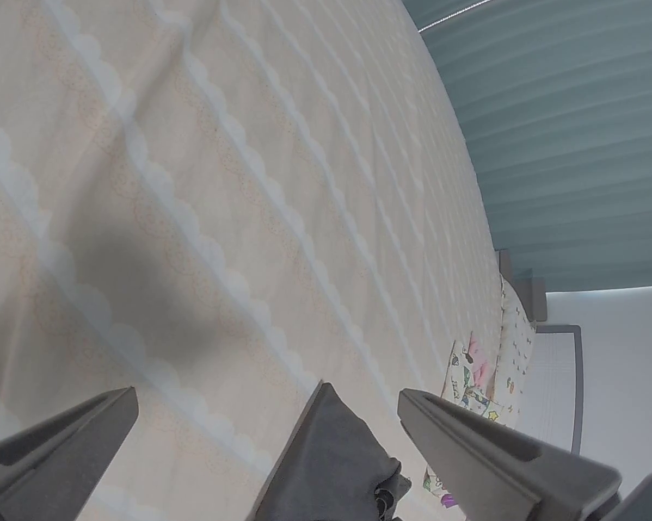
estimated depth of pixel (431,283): 0.50 meters
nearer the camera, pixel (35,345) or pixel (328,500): Pixel (35,345)
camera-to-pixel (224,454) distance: 0.16 meters
